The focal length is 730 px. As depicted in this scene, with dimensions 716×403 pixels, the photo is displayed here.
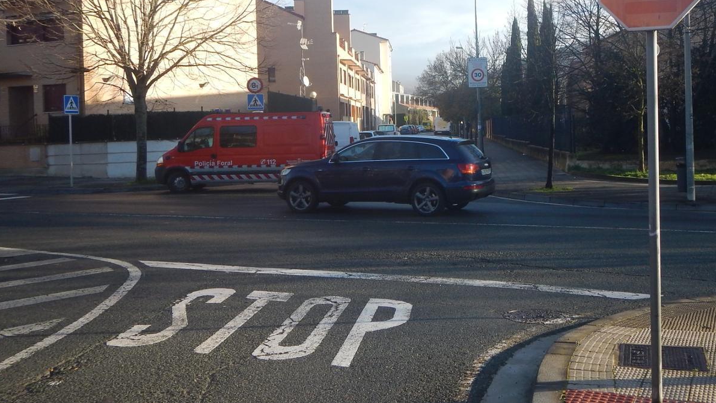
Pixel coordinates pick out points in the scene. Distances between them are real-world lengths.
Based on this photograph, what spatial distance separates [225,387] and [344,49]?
55.7 m

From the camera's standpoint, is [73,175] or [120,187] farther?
[73,175]

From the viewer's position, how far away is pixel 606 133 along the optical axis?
94.0ft

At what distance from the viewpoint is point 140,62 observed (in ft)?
81.2

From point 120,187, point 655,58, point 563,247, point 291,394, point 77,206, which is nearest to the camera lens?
point 655,58

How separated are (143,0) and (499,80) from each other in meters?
32.2

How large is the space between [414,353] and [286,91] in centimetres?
4983

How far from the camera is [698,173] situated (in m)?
22.5

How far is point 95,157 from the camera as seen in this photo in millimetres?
29425

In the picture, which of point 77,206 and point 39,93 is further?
point 39,93

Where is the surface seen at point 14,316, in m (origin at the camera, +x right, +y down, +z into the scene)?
(-3.50, 1.17, 7.45)

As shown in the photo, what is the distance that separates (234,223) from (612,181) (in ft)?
42.6

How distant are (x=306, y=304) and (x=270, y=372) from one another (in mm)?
2121

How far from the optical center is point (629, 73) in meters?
22.4

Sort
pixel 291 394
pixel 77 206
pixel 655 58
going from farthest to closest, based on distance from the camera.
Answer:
1. pixel 77 206
2. pixel 291 394
3. pixel 655 58

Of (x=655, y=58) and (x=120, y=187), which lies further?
(x=120, y=187)

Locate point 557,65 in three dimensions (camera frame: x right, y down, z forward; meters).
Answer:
(5.95, -4.06, 21.79)

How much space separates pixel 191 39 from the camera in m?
25.0

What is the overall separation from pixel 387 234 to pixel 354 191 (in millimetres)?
2902

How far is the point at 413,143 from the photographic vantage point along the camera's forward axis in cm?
1515

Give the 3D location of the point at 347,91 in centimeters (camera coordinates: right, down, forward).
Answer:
(-90, -922, 6109)

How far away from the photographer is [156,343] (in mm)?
6415

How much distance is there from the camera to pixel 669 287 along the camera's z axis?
8319 millimetres
